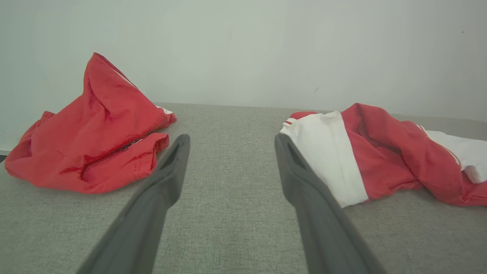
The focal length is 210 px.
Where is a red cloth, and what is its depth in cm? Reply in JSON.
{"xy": [70, 157], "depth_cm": 23.2}
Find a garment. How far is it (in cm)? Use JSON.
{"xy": [372, 153], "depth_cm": 25.5}
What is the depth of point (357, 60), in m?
0.590
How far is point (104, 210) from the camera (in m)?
0.217
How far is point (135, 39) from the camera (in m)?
0.562
